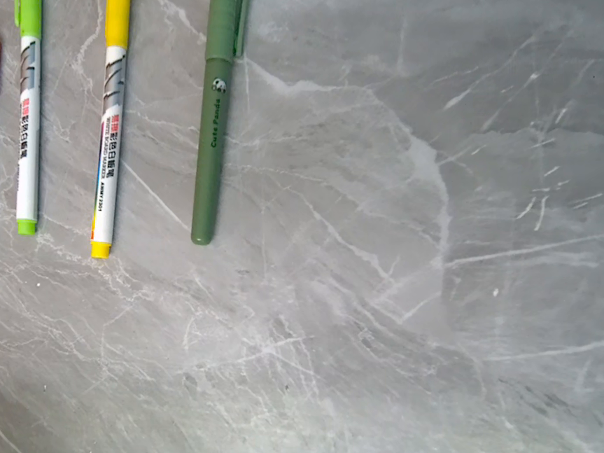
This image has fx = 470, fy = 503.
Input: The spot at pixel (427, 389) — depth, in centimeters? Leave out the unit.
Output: 21.4
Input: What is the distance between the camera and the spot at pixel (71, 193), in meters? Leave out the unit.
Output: 0.235
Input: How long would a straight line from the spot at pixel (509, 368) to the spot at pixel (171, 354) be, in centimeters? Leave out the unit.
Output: 14.6
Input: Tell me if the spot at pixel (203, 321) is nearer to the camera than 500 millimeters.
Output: yes
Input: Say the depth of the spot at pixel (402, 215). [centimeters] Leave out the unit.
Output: 22.1
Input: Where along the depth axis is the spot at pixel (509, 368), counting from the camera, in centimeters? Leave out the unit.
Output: 21.3
